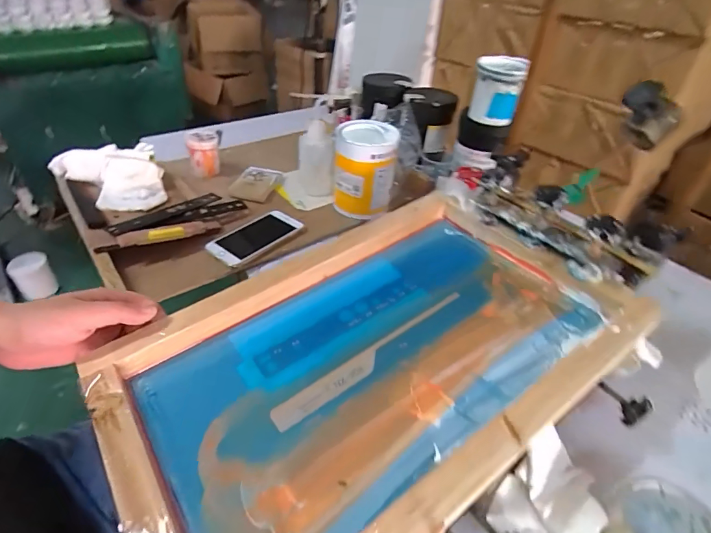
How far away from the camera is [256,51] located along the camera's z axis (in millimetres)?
2525

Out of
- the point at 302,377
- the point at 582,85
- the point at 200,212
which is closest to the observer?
the point at 302,377

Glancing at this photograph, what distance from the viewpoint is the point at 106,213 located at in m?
0.627

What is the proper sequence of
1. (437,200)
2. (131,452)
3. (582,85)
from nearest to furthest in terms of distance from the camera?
(131,452) < (437,200) < (582,85)

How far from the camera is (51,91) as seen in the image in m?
1.591

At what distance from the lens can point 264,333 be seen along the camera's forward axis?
0.431 meters

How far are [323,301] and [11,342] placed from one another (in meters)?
0.293

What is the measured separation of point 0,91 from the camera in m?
1.512

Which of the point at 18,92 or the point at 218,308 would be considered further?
the point at 18,92

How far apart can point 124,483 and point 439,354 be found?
293 millimetres

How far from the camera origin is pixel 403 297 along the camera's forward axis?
0.474 m

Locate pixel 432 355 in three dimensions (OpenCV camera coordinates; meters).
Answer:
(0.076, 0.089, 0.414)

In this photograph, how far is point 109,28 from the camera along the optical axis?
165.3cm

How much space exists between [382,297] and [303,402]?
15.6 cm

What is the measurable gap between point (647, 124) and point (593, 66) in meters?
0.876

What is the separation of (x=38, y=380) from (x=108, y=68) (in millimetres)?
1268

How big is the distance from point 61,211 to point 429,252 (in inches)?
72.40

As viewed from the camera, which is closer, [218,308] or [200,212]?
[218,308]

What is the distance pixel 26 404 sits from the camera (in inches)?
43.62

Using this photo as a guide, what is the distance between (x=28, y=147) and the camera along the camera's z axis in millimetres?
1568

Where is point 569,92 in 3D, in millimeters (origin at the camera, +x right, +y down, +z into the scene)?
(641, -524, 1265)

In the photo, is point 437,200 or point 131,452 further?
point 437,200

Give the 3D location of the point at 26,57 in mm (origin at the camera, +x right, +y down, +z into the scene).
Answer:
(-1292, -821, 1546)
